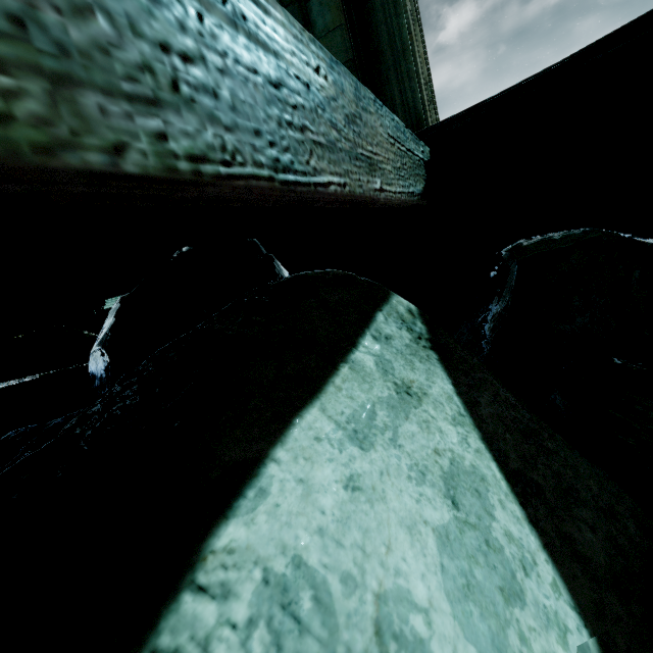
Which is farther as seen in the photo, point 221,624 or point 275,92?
point 275,92

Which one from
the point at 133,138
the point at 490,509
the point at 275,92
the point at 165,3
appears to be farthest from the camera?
the point at 490,509

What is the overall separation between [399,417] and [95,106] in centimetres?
133

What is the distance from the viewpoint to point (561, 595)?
1.04 meters

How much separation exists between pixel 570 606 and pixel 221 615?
3.51 ft

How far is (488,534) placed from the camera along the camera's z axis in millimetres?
1104

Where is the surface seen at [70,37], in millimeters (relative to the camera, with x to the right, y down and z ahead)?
(-361, -409, 462)

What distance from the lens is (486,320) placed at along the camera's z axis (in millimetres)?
3252

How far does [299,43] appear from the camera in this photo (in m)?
1.10

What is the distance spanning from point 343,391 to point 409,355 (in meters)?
0.56

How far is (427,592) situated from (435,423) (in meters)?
0.68

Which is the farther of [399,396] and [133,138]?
[399,396]

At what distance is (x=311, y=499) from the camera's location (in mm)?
959

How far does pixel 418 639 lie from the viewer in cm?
77

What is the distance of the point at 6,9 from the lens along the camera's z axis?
40 cm

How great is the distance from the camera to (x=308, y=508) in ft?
3.06

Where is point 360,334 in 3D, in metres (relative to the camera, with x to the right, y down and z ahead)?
(0.19, 0.04, 1.79)

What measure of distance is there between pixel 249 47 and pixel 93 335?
20.6 ft

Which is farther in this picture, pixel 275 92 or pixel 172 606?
pixel 275 92

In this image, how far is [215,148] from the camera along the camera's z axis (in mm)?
683

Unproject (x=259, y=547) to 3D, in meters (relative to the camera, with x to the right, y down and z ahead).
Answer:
(-0.17, 0.55, 0.82)

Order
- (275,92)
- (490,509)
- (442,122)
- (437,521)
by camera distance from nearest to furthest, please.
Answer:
(275,92)
(437,521)
(490,509)
(442,122)

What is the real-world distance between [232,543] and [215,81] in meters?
1.09
